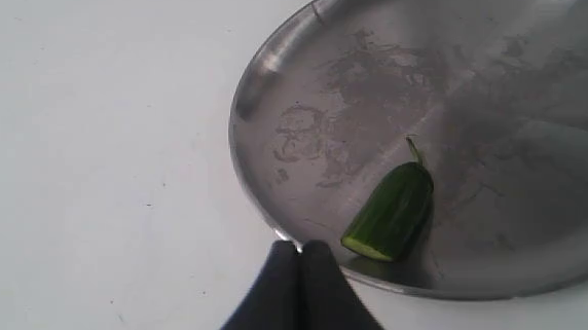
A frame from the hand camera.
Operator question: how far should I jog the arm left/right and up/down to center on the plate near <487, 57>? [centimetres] Right by 11.3cm, then up by 1.4cm
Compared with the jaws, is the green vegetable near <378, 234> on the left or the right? Right
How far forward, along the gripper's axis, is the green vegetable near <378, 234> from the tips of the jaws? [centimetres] 7.6cm
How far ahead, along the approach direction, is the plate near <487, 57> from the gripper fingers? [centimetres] 19.8cm
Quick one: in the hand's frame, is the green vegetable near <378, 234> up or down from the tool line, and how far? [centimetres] Down by 3.4cm
